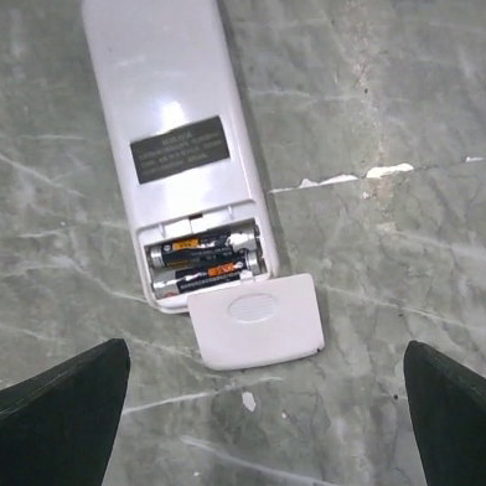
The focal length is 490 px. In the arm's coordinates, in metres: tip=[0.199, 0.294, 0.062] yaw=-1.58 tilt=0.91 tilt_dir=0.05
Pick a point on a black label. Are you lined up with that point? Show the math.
Black label: at (192, 145)
Spot straight below the gripper: (276, 346)
Offset right in the picture: about -0.032 m
Offset up in the picture: about 0.076 m
Picture right, in the arm's axes = (cos(yaw), sin(yaw)) = (cos(-1.58), sin(-1.58)) = (-0.009, -1.000)
Picture up, in the arm's axes = (-sin(yaw), cos(yaw)) = (1.000, -0.009)
Move = offset right * picture right + offset up * picture up = -0.032 * (-0.009, -1.000) + 0.076 * (1.000, -0.009) = (0.076, 0.031) m
Goal = tip + move = (0.199, 0.294) + (0.076, 0.031) = (0.275, 0.325) m
Distance to move = sqrt(0.076^2 + 0.031^2) = 0.082 m
Lined up (within 0.02 m)? 0.082 >= 0.02, so no
